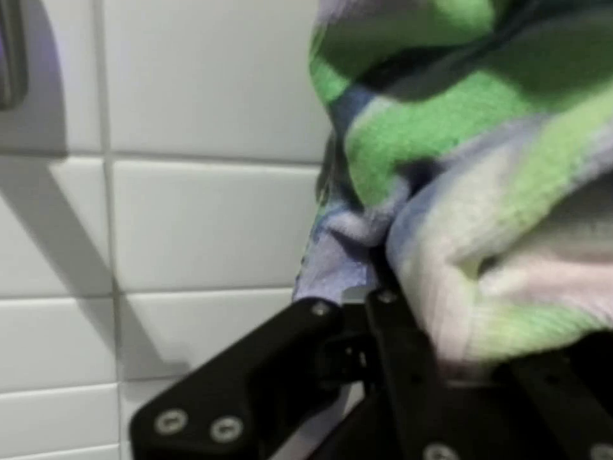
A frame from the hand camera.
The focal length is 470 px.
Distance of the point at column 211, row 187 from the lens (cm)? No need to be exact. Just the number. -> 21
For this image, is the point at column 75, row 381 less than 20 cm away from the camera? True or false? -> False.
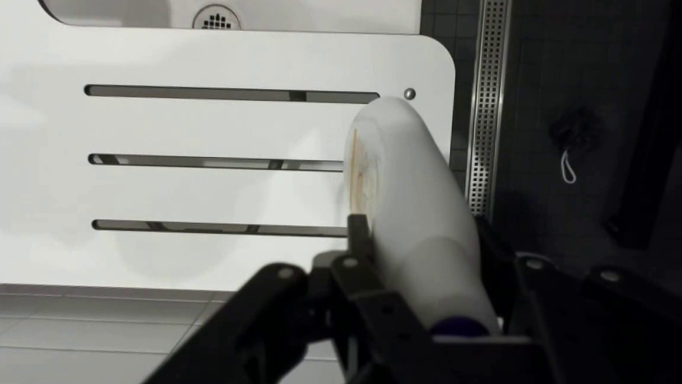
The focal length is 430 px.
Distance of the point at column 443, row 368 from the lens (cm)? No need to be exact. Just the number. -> 8
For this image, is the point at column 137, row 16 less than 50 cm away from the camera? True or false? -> False.
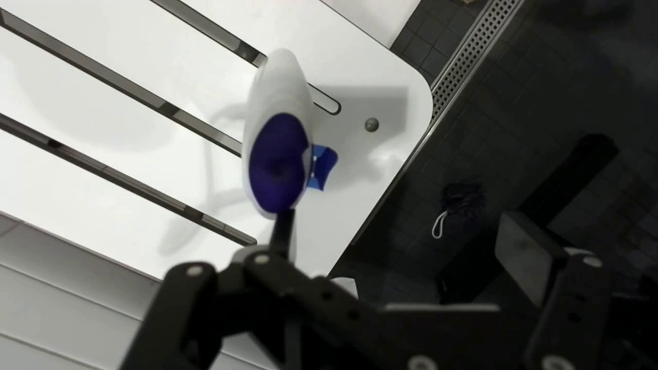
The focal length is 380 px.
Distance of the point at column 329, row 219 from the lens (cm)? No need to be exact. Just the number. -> 43
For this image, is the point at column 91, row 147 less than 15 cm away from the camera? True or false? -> False.
